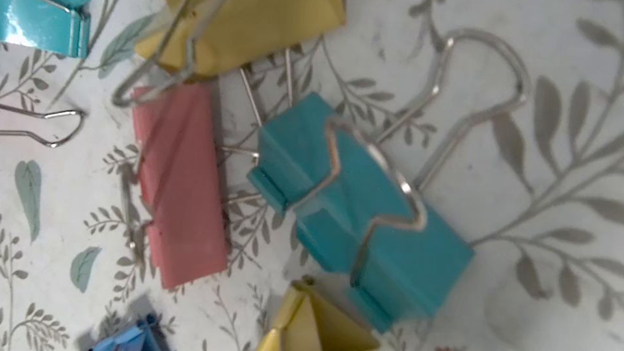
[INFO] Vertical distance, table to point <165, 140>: 0.017 metres
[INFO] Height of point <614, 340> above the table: 0.000 metres
